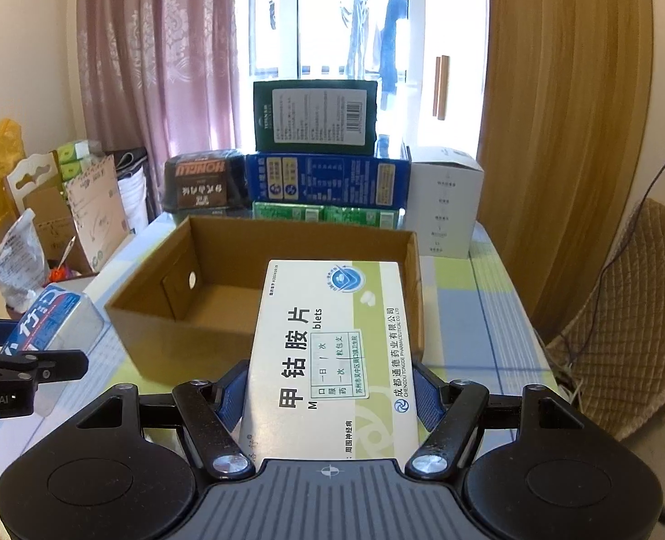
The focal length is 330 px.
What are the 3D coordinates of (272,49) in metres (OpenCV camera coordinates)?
(-0.294, -1.103, 1.416)

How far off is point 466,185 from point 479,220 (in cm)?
25.8

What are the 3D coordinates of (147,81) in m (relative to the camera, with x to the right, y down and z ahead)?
(-0.892, -0.933, 1.290)

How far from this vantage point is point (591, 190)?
0.67 meters

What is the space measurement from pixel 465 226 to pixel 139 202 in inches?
60.16

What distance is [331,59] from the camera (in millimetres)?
1599

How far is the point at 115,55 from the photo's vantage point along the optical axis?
1252 millimetres

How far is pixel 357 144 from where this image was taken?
0.52 m

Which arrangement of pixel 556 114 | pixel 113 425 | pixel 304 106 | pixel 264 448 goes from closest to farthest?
pixel 113 425 < pixel 264 448 < pixel 304 106 < pixel 556 114

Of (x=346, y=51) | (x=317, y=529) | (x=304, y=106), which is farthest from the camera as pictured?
(x=346, y=51)

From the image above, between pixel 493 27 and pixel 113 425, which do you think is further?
pixel 493 27

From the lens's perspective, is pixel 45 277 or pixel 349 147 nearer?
pixel 349 147

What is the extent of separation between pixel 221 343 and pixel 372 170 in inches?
14.65

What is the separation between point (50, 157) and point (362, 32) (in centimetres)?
178.5

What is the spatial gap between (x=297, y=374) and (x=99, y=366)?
0.43m

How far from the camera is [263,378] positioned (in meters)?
0.12

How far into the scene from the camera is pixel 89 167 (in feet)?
3.45

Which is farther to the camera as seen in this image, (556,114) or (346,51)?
(346,51)

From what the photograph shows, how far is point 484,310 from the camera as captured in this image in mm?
500

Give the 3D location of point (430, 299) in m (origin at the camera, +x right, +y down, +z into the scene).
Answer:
(0.155, 0.046, 0.525)

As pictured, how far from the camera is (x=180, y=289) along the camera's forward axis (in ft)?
1.52

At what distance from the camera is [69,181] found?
0.92 m

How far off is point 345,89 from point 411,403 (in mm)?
484
